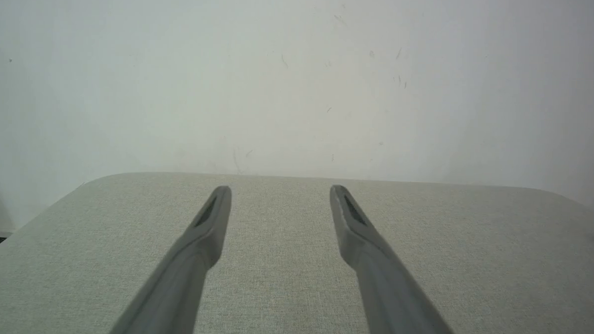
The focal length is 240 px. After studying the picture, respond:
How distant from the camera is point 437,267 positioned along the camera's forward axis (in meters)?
0.29

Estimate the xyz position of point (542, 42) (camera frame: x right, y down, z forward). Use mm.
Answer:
(597, -301, 566)

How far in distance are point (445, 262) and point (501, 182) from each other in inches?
24.91

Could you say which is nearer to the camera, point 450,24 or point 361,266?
point 361,266

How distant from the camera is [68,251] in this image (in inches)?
11.47

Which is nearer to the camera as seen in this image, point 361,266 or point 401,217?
point 361,266

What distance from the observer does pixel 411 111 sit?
625 mm

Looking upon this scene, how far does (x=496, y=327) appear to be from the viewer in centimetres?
23.6

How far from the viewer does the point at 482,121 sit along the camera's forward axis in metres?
0.65

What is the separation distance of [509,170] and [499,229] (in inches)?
19.82

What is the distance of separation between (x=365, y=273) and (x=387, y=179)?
690mm

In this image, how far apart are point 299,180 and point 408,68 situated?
1.229ft

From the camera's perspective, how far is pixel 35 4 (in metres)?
0.45

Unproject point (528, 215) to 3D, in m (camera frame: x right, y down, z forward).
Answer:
(0.387, 0.082, 0.410)

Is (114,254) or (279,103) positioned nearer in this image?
(114,254)

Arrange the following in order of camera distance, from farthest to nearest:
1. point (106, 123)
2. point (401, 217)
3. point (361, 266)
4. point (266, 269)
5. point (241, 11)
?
point (106, 123) → point (241, 11) → point (401, 217) → point (266, 269) → point (361, 266)

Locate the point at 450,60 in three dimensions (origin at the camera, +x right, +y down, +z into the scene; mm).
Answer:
(363, -253, 572)

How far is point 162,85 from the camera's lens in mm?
549

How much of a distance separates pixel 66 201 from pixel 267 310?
1.386 ft

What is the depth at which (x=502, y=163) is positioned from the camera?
2.365ft

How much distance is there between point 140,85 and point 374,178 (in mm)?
650

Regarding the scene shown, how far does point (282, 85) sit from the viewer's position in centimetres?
57.1

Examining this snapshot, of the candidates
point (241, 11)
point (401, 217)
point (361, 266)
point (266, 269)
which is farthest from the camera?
point (241, 11)
